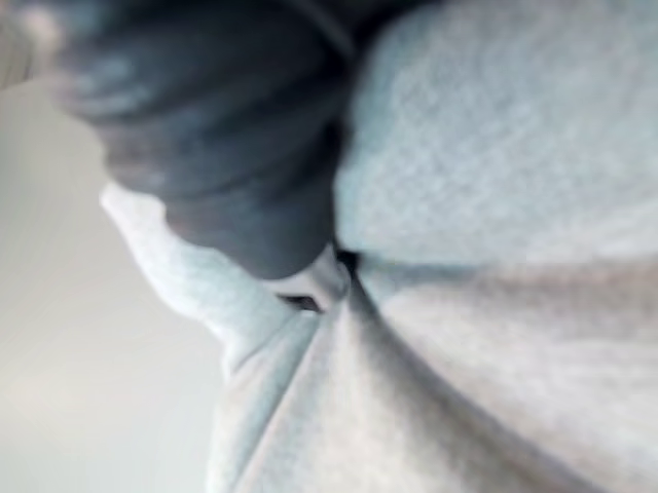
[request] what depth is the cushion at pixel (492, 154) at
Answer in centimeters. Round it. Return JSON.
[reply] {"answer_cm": 7}
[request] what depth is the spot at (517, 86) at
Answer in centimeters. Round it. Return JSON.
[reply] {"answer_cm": 6}
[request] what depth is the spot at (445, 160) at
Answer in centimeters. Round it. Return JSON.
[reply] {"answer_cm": 7}
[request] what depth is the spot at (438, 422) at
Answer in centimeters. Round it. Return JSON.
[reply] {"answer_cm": 8}
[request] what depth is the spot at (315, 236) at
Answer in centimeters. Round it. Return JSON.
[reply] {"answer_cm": 8}
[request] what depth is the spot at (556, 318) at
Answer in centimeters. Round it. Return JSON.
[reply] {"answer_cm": 7}
